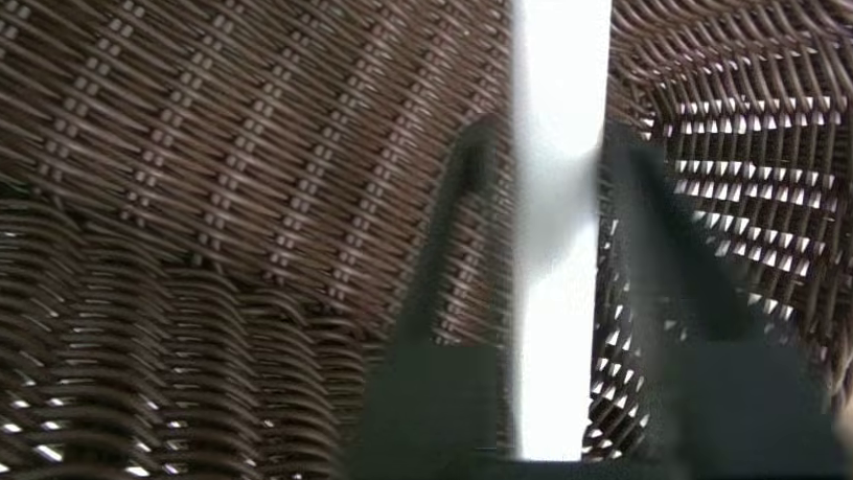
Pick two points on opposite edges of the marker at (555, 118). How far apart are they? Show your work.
True size ≈ 1.6 cm
Edges: (511, 117), (603, 120)
Apparent size = √((603 − 511)² + (120 − 117)²) = 92 px
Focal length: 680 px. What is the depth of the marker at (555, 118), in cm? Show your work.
Distance = focal length × true size ÷ apparent size = 680 × 1.6 ÷ 92 = 11.8 cm
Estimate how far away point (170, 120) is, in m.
0.182
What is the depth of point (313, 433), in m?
0.154
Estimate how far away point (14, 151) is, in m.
0.164
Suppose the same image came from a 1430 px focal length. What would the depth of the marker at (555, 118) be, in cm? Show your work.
Distance = focal length × true size ÷ apparent size = 1430 × 1.6 ÷ 92 = 24.9 cm
